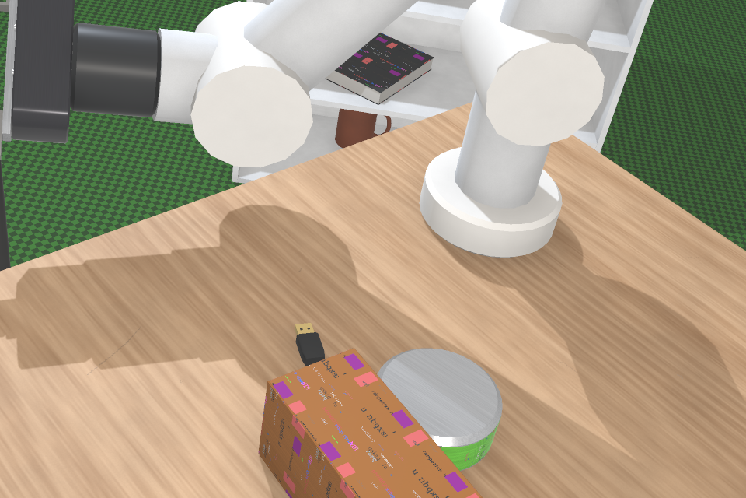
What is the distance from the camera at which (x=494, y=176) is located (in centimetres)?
82.5

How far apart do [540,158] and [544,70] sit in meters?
0.10

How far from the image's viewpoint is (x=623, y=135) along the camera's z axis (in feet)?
8.86

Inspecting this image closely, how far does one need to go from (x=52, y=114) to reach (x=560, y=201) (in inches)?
16.08

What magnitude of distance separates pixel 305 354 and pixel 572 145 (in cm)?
40.4

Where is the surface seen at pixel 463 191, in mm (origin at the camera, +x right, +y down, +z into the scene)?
(74, -47, 850)

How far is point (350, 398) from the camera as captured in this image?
24.25 inches

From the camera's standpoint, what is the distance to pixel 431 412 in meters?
0.66

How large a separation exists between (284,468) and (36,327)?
21.1 cm

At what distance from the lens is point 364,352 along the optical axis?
29.28 inches

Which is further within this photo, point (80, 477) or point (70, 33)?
point (70, 33)

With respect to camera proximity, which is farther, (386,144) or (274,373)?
(386,144)

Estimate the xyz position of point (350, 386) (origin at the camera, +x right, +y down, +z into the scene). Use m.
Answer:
(-0.014, 0.082, 0.623)

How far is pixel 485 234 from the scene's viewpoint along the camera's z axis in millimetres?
831

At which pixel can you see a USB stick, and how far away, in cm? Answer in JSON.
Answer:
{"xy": [308, 344], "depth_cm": 72.8}

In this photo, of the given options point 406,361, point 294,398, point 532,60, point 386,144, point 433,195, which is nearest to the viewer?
point 294,398

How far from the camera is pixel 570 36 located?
743mm

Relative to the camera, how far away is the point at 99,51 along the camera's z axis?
0.73 m
